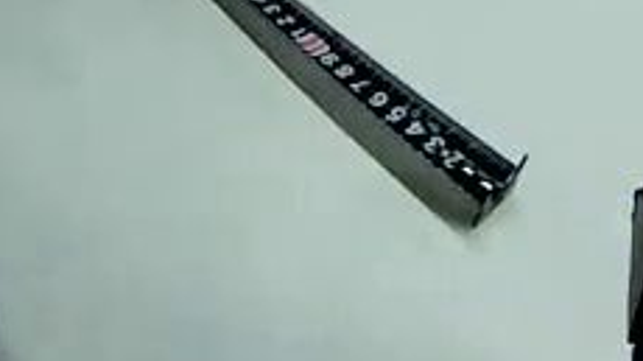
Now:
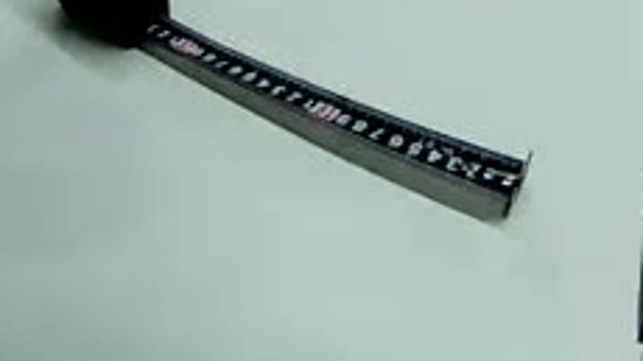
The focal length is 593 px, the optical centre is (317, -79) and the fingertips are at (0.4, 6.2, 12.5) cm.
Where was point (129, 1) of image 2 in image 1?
out of view
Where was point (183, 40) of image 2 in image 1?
out of view
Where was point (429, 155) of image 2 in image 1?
[409, 126]
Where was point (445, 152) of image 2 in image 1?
[429, 128]
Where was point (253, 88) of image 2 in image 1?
[248, 1]
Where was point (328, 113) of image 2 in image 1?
[316, 47]
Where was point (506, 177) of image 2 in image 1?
[489, 180]
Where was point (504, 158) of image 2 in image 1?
[495, 155]
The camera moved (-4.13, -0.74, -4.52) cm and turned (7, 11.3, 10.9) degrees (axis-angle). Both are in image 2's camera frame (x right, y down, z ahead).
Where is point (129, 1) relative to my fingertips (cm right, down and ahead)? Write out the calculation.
Match in image 1: out of view, so can't triangulate
Depth ≈ 34.0 cm
Right of the camera ≈ -11.2 cm
Down from the camera ≈ 4.8 cm
From the fingertips = (right, down, depth) - fingertips = (-11.2, 4.8, 34.0) - (0.4, 6.2, 12.5) = (-11.6, -1.4, 21.5) cm
Would closing now pinch that exact spot? no
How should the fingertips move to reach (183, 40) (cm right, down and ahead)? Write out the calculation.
Match in image 1: out of view, so can't triangulate
Depth ≈ 34.0 cm
Right of the camera ≈ -7.9 cm
Down from the camera ≈ 7.0 cm
From the fingertips = (right, down, depth) - fingertips = (-7.9, 7.0, 34.0) - (0.4, 6.2, 12.5) = (-8.3, 0.8, 21.5) cm
Would closing now pinch that exact spot? no
